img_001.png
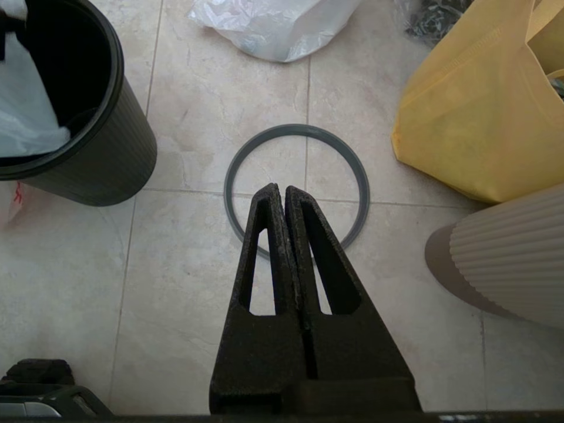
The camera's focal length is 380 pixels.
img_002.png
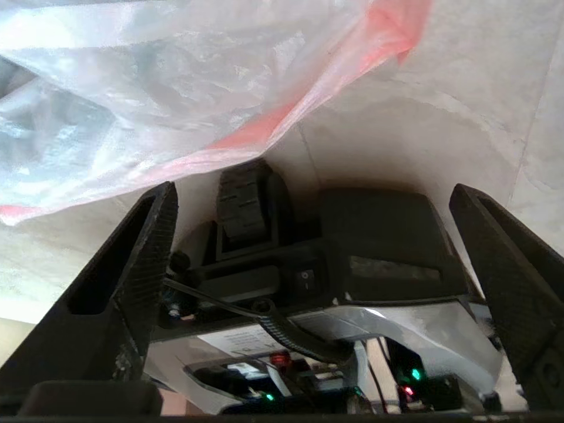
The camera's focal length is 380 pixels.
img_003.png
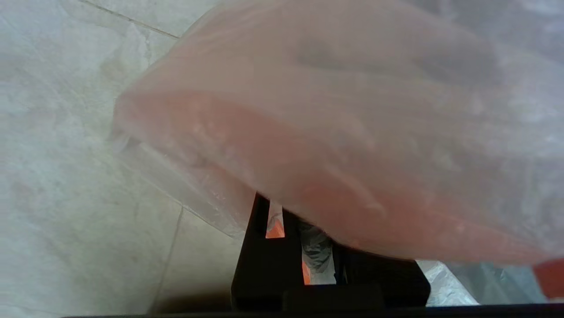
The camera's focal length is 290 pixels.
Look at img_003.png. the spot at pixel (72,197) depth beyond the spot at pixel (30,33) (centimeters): 12
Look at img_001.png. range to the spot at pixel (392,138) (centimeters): 69
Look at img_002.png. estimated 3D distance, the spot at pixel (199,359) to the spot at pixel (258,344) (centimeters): 9
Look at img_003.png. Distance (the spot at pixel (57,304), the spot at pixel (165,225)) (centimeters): 32
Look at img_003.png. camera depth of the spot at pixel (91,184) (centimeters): 41
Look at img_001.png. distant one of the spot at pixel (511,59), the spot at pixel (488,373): spot at pixel (488,373)
